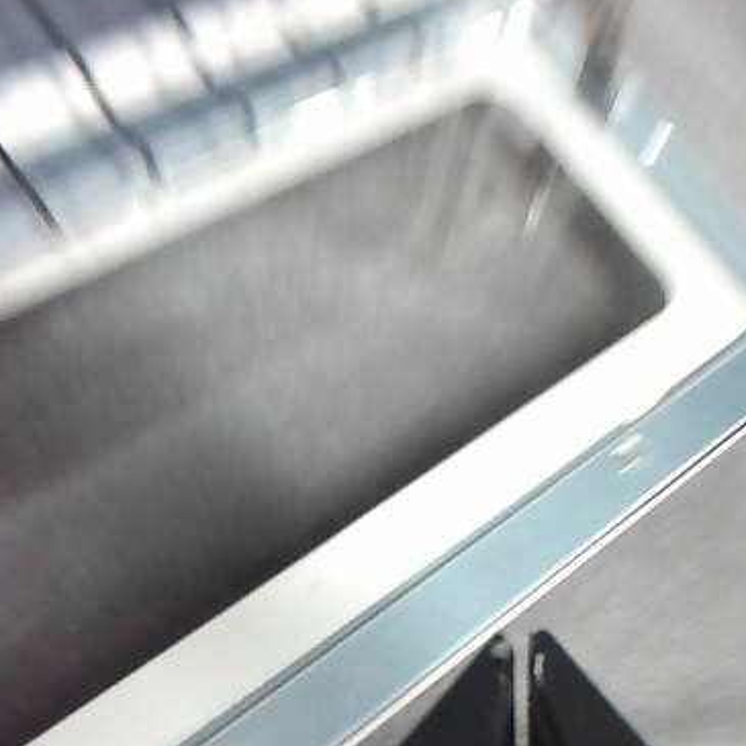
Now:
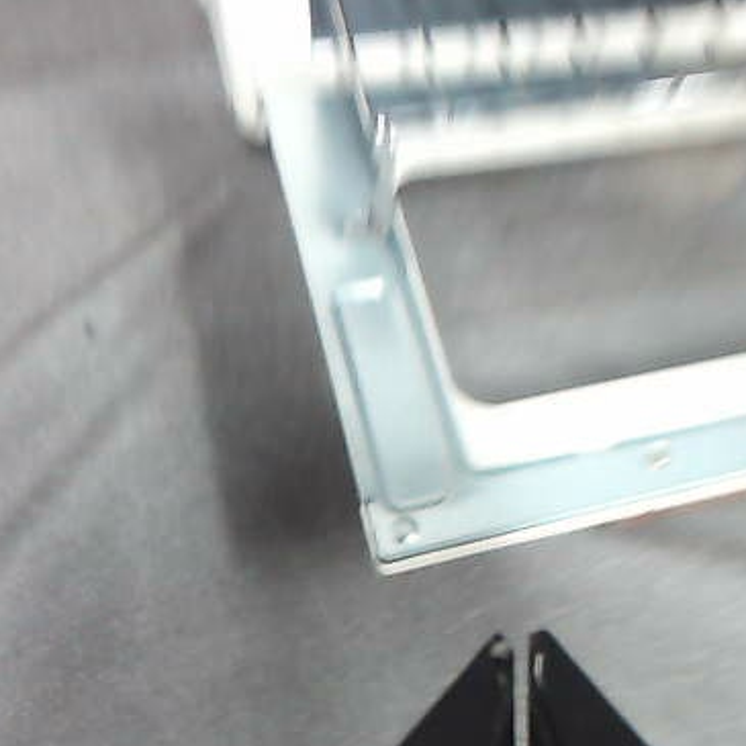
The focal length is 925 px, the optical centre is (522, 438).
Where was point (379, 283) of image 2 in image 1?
out of view
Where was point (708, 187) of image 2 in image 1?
[220, 281]
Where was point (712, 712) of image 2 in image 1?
out of view
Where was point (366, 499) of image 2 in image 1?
out of view
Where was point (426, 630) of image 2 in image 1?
out of view
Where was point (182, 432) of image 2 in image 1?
out of view
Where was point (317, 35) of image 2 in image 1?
out of view
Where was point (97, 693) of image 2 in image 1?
out of view
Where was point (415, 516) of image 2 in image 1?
out of view
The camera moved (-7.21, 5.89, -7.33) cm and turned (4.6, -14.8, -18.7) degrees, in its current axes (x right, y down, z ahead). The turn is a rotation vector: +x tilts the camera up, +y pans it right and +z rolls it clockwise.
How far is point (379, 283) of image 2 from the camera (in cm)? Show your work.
Same point in image 1: out of view, so can't triangulate
Depth by eye ≈ 26.8 cm
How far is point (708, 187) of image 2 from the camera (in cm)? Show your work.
Same point in image 1: (220, 281)
Lens distortion: small
Without the rotation = (220, 281) rotated by (-4.6, 14.8, 18.7) degrees = (517, 315)
Parallax in x = 517 − 708 = -191 px
Pixels from centre = 517 − 522 = -5 px
Depth = (focal length × move right − pixels from centre × move ahead) / parallax = (925 × (-7.21) − (-5) × (-7.33)) / (-191) = (-6669.25 − 36.65) / (-191) = -6705.9 / (-191) = 35.1 cm
